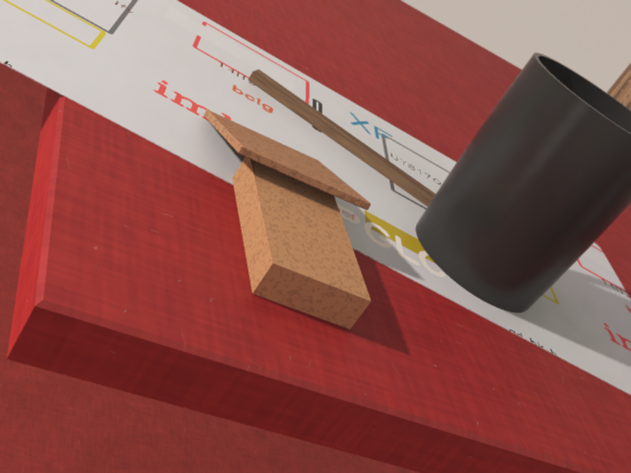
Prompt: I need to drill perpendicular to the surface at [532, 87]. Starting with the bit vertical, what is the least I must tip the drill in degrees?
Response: ~90 deg.

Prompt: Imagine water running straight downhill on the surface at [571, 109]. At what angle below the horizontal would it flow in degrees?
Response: ~90 deg.

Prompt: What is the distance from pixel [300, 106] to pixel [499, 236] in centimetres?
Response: ~16.9 cm.

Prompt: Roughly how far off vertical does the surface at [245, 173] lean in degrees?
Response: ~0 deg.

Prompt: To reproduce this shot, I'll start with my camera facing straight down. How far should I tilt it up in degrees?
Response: ~65 deg.

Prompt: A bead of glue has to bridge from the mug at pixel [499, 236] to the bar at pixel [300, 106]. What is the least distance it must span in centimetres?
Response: ~1.1 cm.

